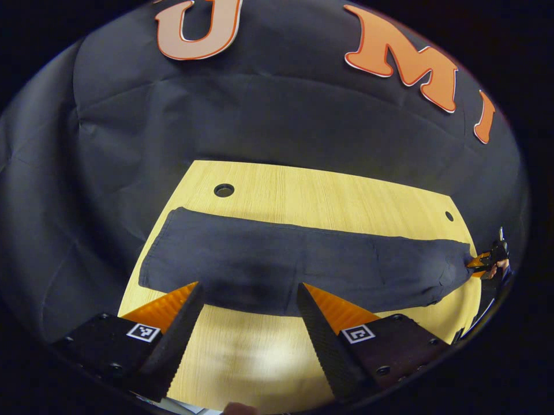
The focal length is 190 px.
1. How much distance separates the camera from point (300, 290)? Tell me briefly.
Seen from the camera, point (300, 290) lies at a depth of 147 mm.
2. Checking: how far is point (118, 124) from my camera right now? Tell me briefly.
Point (118, 124) sits 363 mm from the camera.
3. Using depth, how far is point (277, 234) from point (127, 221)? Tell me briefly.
distance from point (277, 234) to point (127, 221) is roughly 658 mm
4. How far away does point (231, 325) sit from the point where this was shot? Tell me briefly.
In camera coordinates, point (231, 325) has a depth of 229 mm.
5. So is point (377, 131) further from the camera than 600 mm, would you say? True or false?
False.
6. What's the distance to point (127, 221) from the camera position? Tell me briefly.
The camera sees point (127, 221) at a depth of 587 mm.
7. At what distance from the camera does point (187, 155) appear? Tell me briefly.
The estimated depth of point (187, 155) from the camera is 547 mm.
